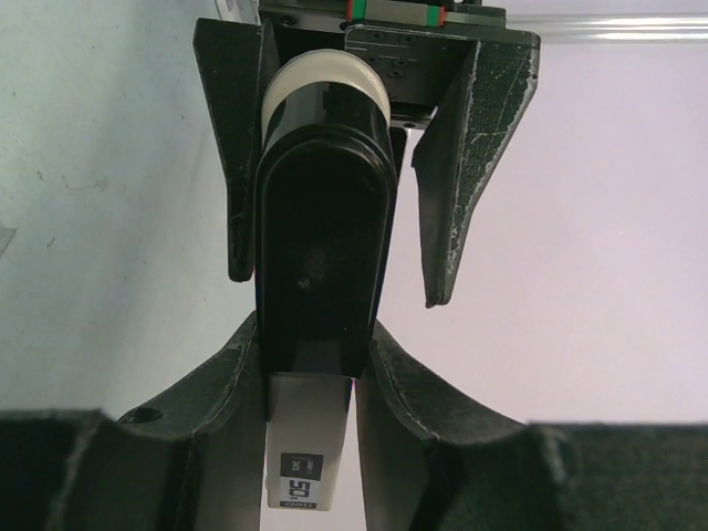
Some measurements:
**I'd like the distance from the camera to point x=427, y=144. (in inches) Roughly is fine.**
7 in

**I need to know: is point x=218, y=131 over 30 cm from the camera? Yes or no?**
no

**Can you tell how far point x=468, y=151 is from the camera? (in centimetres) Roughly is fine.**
14 cm

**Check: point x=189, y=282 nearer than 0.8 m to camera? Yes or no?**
yes

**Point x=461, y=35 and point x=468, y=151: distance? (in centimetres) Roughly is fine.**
4 cm

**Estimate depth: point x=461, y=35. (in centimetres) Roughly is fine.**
15 cm

